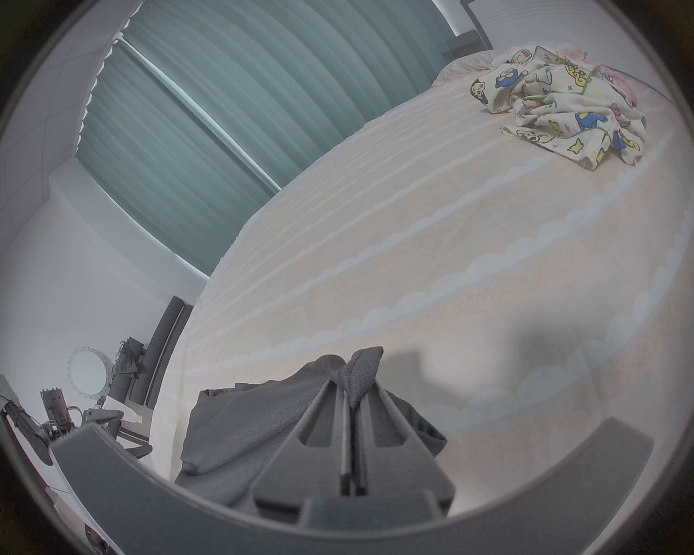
At what distance from the camera does the surface at (496, 396) appear, in m? No need to be exact.
Approximately 0.07 metres
What is the depth value of the surface at (219, 166), in m? No need to be exact.
Approximately 1.22 metres
camera to the surface at (259, 323) distance pls
Answer in m. No need to be exact.
Approximately 0.25 metres
Which one is closer up, the surface at (264, 296) or the surface at (294, 131)?
The surface at (264, 296)
Tell me the distance from the viewpoint to the surface at (445, 121). Answer in m. No need to be exact.
Approximately 0.29 metres
i need the depth for the surface at (506, 253)
Answer in m. No need to be exact.
Approximately 0.10 metres
Please compute the straight-line distance between the surface at (506, 253) and the surface at (264, 296). Answer in m. No need to be exact.
Approximately 0.31 metres
